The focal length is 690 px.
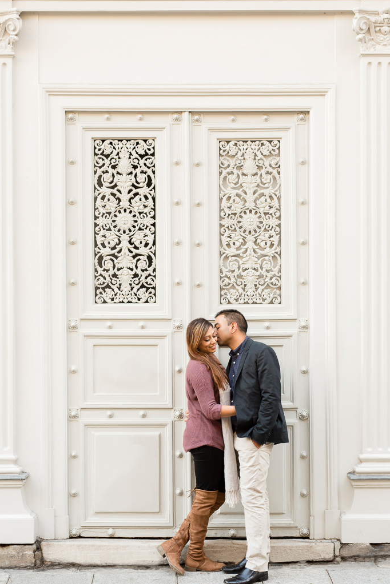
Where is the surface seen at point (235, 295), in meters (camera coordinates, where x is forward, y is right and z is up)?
(5.20, 0.30, -0.03)

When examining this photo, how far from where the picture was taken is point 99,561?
497cm

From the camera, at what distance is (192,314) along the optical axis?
16.9 feet

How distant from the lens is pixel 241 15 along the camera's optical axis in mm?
5125

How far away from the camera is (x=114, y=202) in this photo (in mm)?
5172

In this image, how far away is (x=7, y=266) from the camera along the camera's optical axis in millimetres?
5013

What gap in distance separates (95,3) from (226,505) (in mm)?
3834

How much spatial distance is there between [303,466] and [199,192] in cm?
221

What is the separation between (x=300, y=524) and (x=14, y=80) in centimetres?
392

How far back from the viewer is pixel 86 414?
202 inches

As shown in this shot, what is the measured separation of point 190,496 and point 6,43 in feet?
11.8

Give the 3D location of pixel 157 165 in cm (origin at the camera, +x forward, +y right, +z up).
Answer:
(518, -28, 95)

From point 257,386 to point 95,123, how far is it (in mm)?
2291

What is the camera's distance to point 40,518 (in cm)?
505

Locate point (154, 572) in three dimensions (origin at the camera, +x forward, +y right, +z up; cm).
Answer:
(485, -29, -201)

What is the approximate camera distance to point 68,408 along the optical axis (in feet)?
16.8

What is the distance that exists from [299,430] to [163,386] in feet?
3.56

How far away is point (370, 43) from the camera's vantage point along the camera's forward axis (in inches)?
200
